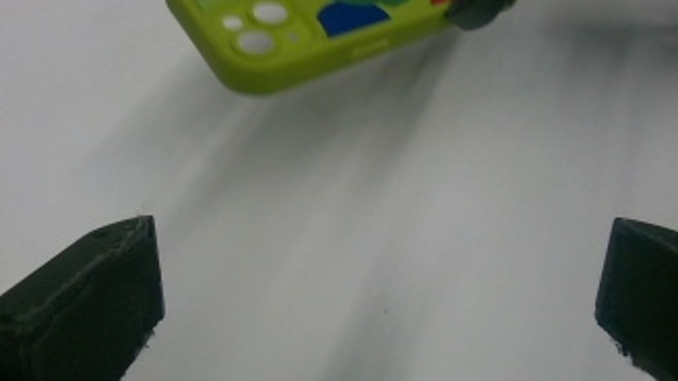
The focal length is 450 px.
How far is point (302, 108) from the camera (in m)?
0.254
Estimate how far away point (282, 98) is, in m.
0.258
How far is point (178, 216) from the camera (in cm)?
21.3
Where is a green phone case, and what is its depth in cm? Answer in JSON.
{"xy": [286, 15], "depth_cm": 16.9}
